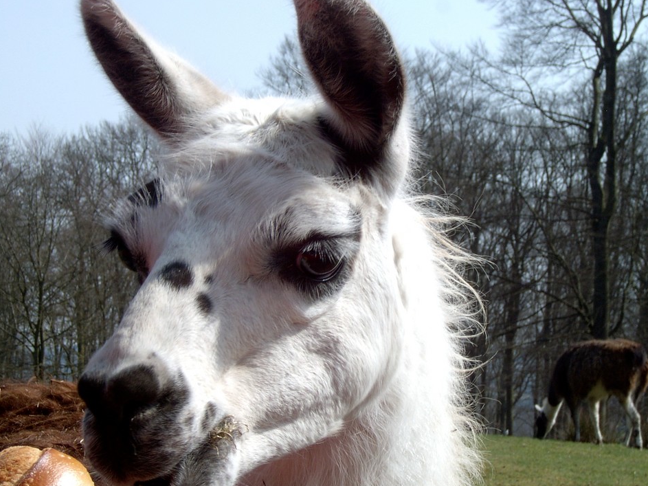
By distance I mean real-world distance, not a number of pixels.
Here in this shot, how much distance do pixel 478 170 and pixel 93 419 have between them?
76.8 ft

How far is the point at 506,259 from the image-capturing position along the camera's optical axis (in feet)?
89.5

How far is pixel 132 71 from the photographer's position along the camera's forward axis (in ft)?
8.97

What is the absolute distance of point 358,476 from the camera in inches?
96.0

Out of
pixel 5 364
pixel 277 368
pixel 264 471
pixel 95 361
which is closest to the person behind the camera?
pixel 95 361

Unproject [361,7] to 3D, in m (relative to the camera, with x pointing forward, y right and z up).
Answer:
(2.12, 0.13, 0.84)

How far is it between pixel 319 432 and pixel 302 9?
153cm

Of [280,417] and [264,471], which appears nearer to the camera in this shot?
[280,417]

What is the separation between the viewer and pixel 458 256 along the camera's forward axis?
3.45 m

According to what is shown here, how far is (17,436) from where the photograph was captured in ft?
13.7

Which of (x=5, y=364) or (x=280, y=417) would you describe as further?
(x=5, y=364)

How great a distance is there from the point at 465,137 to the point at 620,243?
24.1ft

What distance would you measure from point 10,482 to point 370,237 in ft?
6.14

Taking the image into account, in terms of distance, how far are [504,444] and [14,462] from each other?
1407 centimetres

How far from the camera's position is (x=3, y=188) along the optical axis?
22.9 meters

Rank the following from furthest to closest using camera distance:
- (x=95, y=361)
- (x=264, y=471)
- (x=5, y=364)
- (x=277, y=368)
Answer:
1. (x=5, y=364)
2. (x=264, y=471)
3. (x=277, y=368)
4. (x=95, y=361)

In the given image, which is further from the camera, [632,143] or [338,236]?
[632,143]

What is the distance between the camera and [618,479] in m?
9.41

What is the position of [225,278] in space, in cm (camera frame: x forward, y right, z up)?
(194, -32, -11)

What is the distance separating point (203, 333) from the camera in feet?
5.89

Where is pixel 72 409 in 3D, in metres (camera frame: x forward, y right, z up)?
(4.53, -1.89, -1.25)

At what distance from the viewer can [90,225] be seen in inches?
762

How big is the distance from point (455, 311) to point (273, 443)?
1.60 metres
